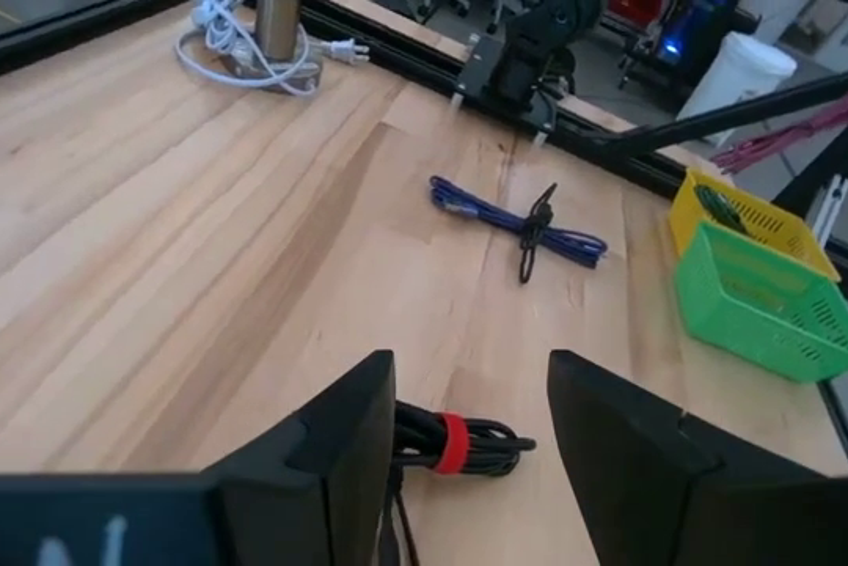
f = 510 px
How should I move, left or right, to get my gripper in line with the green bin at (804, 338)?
right

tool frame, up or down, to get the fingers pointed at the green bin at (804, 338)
down

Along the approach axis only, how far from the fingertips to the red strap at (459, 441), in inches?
approx. 4.8 inches

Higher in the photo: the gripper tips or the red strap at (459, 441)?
the gripper tips

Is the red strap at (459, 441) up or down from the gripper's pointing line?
down

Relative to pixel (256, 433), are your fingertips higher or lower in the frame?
higher

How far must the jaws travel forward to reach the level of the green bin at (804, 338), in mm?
approx. 279 millimeters

